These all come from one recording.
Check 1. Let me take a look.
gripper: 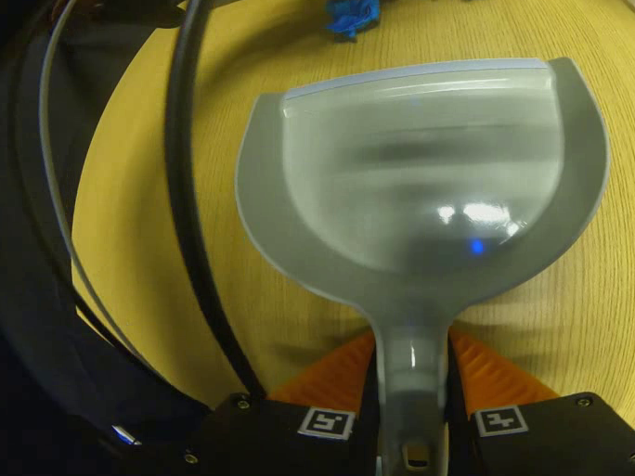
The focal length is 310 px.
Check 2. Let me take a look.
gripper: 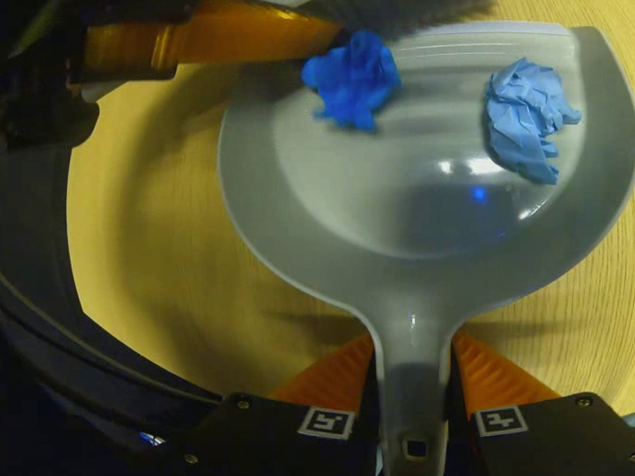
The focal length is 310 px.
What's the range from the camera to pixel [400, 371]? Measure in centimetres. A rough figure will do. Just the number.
10
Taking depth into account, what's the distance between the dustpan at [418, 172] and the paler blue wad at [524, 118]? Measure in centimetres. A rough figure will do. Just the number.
6
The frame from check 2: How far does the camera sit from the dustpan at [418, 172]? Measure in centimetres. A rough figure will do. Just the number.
15
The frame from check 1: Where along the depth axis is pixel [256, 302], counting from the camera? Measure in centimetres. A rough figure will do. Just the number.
18
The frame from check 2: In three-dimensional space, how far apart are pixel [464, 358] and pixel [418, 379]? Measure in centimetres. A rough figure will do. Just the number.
2
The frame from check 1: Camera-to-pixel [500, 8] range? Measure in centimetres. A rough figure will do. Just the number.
13
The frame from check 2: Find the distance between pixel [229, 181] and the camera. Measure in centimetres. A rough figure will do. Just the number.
16
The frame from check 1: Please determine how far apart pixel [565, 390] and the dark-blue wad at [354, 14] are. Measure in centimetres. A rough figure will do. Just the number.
30
